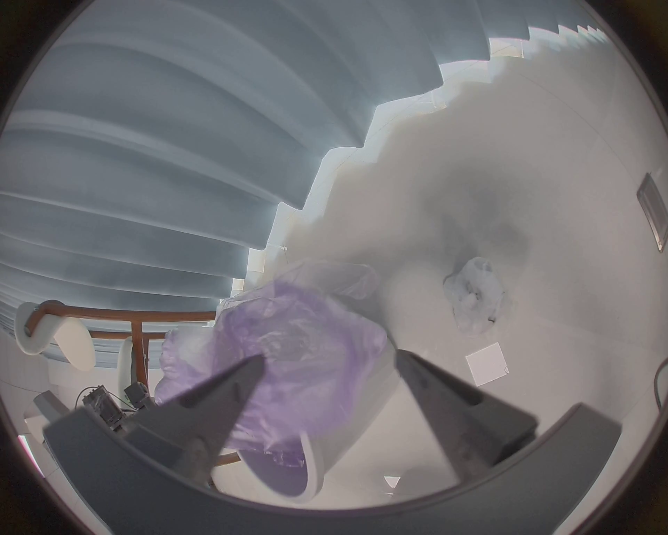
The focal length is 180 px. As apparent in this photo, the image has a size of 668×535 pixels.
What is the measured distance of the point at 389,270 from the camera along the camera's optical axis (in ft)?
1.06

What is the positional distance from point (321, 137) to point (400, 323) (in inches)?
17.50

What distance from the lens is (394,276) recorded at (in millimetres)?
316

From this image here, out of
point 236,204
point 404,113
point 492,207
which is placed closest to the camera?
point 492,207

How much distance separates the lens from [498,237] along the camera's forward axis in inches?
8.32

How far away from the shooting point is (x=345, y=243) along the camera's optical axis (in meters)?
0.40

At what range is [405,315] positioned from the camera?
29.3cm

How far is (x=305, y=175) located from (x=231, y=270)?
0.41 metres

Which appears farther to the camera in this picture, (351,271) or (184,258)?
(184,258)

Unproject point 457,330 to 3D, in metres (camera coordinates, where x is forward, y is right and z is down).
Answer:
(0.234, 0.191, 0.095)

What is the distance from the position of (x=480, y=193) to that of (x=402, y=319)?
0.828 ft

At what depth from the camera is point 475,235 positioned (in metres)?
0.23

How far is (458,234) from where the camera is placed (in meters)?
0.25

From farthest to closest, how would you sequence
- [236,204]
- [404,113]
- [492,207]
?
[236,204] → [404,113] → [492,207]

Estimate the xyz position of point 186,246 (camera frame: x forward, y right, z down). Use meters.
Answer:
(0.460, -0.455, -0.066)

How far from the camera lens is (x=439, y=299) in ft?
0.85

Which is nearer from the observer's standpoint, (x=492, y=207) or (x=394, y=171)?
(x=492, y=207)

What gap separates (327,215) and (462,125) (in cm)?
36.7

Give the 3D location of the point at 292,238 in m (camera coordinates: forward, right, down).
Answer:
(0.527, -0.122, -0.087)

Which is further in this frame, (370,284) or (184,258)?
(184,258)

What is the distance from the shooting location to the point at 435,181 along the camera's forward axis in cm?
28.4

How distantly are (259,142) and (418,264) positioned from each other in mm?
398

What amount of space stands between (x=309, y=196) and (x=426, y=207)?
0.34 m
